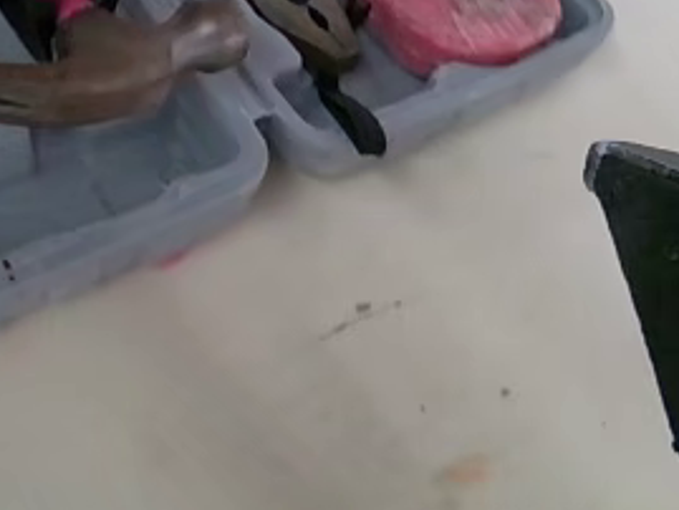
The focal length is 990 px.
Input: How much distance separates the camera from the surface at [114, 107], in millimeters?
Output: Approximately 225mm.
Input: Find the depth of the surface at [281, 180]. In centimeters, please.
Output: Maybe 26.9cm.
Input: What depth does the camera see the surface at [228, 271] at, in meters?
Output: The depth is 0.250m.
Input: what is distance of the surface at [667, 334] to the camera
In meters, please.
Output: Maybe 0.097m.
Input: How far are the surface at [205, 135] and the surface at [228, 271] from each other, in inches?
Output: Around 1.4in, point to point.
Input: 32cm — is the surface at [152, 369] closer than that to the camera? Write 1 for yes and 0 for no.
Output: 1
